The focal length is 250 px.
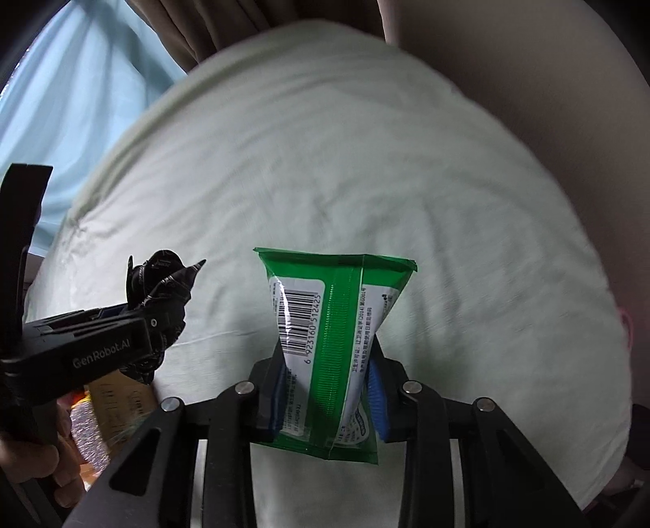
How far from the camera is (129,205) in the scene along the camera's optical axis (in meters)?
0.311

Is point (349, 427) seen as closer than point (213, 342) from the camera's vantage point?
Yes

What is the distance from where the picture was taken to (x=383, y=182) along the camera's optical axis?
20.8 centimetres

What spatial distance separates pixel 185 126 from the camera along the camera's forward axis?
315 millimetres

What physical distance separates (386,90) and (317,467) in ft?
1.322

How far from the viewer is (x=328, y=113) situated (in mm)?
246

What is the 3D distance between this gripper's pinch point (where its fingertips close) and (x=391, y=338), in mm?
67

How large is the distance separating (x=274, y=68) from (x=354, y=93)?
0.567ft

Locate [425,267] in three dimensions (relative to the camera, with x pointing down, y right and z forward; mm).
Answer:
(-7, 78, 182)

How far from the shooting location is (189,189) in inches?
10.73

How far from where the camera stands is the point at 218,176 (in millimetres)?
263

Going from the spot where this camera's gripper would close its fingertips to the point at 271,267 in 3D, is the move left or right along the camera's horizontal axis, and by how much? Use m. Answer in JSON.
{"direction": "left", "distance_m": 0.023}

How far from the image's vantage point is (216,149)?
0.278 m

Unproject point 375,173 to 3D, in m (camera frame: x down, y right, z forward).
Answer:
(-0.095, 0.046, 0.212)

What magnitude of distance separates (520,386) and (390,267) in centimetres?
16.1

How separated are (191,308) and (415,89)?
0.362 metres

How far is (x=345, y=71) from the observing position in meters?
0.260

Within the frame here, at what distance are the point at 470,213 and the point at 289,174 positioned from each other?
0.576 ft

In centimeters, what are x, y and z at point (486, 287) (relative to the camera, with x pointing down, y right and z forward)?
(0.9, 12.5, 16.4)

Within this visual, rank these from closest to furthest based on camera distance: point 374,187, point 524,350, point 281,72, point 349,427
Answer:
point 349,427 < point 524,350 < point 374,187 < point 281,72

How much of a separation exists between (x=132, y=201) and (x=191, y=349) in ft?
0.947

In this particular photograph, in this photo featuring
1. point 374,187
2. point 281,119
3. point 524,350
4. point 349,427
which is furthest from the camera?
point 281,119

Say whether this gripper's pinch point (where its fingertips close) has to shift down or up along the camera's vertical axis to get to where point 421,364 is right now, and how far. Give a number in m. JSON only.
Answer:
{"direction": "down", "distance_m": 0.028}

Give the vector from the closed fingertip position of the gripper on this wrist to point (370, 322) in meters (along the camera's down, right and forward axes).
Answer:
(-0.019, 0.017, -0.035)

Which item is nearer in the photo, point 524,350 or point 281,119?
point 524,350

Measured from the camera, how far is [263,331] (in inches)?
8.05
